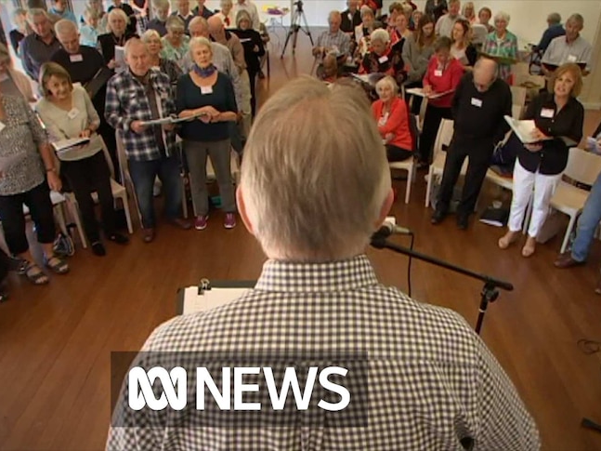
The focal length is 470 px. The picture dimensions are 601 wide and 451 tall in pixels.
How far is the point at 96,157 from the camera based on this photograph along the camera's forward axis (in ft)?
12.1

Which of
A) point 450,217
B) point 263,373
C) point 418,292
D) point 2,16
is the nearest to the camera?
point 263,373

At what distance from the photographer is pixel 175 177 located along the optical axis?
4057mm

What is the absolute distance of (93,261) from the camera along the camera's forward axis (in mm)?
3800

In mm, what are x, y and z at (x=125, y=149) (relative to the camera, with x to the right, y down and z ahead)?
(-1326, -582, 3697)

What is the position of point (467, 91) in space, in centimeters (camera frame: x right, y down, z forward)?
(139, -111, 379)

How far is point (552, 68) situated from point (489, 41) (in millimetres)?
953

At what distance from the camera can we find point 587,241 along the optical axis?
3430 millimetres

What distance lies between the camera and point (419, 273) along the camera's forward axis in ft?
11.7

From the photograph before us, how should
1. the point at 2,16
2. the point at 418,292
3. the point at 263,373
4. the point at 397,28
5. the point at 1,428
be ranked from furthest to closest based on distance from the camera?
1. the point at 2,16
2. the point at 397,28
3. the point at 418,292
4. the point at 1,428
5. the point at 263,373

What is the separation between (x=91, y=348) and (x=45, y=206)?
3.68 ft

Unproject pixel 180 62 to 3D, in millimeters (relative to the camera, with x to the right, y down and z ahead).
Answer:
(-1141, -1560, 4601)

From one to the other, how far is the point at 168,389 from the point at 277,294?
0.68ft

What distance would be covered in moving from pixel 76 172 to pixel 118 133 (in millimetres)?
420

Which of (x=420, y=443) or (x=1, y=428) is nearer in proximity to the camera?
(x=420, y=443)

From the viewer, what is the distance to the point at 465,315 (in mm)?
3102

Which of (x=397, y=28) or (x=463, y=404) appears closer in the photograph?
(x=463, y=404)

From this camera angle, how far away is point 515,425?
2.73ft

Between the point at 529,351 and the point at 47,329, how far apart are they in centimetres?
304

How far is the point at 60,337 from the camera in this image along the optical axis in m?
3.05

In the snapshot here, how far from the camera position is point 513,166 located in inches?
163

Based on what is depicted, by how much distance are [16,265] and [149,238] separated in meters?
0.93

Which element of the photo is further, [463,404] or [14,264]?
[14,264]
